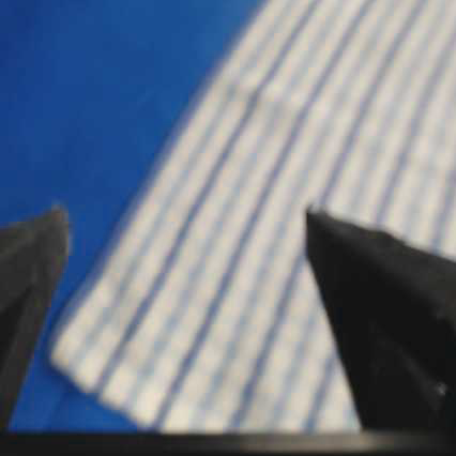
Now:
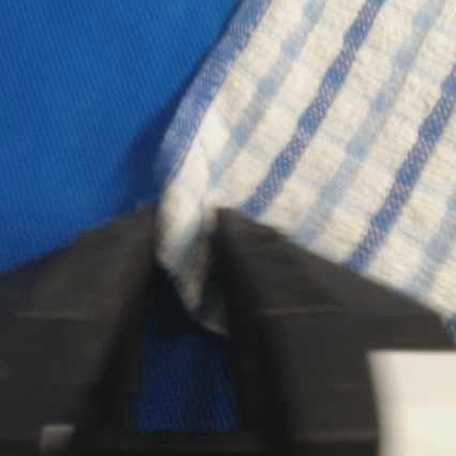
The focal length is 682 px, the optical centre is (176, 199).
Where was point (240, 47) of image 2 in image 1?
[93, 283]
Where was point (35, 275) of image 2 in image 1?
on the gripper
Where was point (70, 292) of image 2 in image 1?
on the gripper
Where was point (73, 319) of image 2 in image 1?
on the gripper
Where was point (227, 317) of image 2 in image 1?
on the gripper
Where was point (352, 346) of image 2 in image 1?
on the gripper
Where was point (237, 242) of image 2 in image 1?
on the gripper
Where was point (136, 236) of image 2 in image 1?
on the gripper
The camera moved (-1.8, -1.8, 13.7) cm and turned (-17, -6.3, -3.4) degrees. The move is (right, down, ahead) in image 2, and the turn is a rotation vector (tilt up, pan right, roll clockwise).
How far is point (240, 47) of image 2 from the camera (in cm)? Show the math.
In image 1: (93, 283)
Lens distortion: small
Without the rotation = (93, 283) rotated by (17, 6.3, 3.4) degrees = (170, 76)
Shift in x = 170 - 240 = -70 px
Pixels from centre = 170 - 176 = -6 px
Depth = (focal length * move right - pixels from centre * move ahead) / shift = (682 * (-1.8) - (-6) * 13.7) / (-70) = (-1227.6 - (-82.2)) / (-70) = -1145.4 / (-70) = 16.4 cm
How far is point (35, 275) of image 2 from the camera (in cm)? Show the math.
In image 1: it moves with the camera, so can't triangulate
Estimated depth: about 11.1 cm
